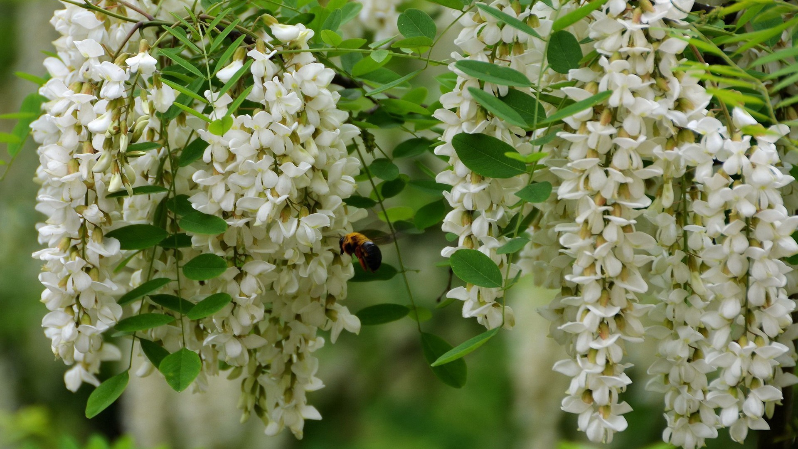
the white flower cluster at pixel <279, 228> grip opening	7 centimetres
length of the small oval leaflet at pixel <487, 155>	3 centimetres
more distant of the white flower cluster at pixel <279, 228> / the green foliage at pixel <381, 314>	the green foliage
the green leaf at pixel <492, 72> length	3 centimetres
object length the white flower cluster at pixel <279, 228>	18 centimetres
